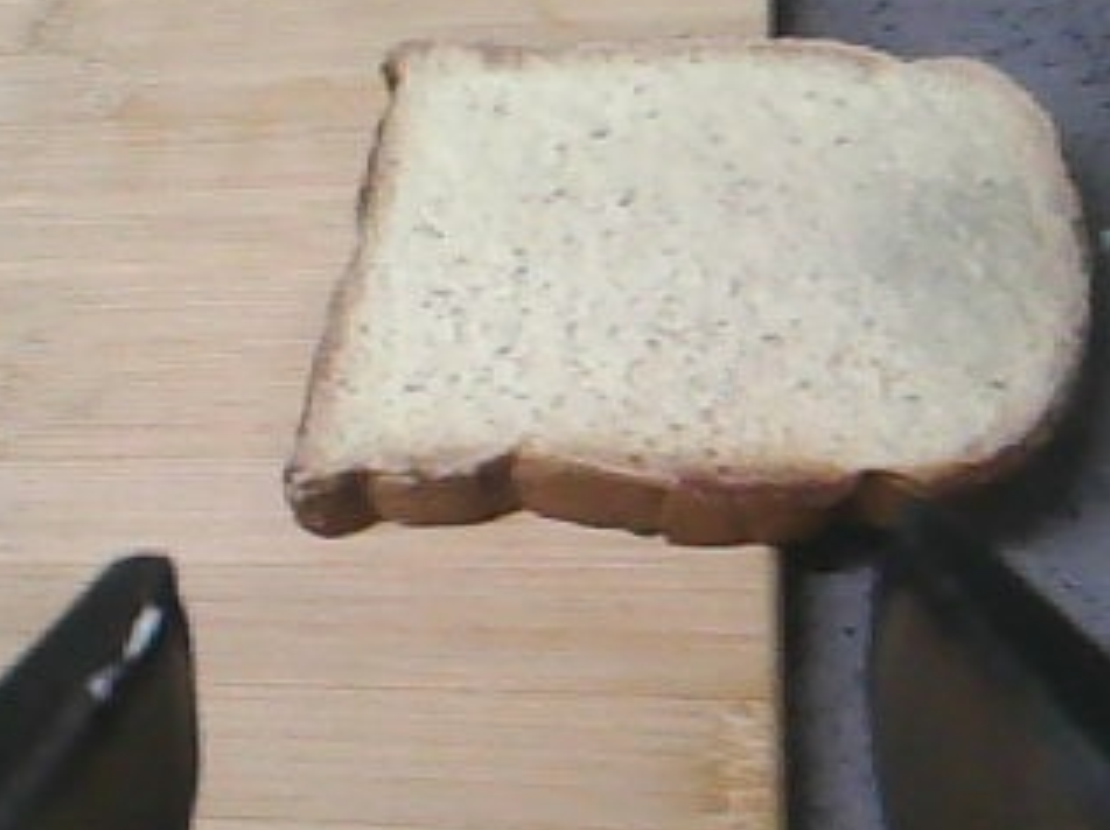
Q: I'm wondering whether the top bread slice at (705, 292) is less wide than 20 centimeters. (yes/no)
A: yes
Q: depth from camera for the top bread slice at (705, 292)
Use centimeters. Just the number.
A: 31.5
